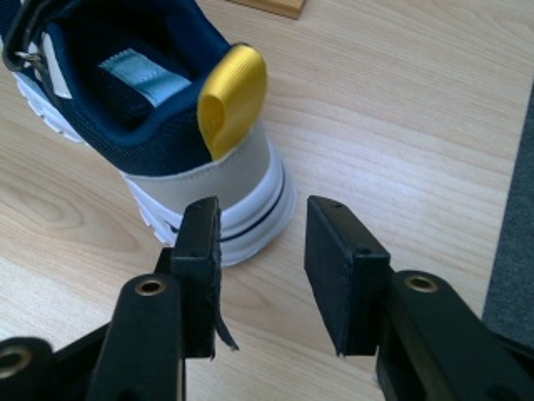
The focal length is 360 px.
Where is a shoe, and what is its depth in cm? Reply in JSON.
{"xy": [136, 81], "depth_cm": 16.9}
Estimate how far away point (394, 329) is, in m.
0.07
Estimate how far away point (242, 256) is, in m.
0.18
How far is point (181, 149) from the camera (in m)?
0.13
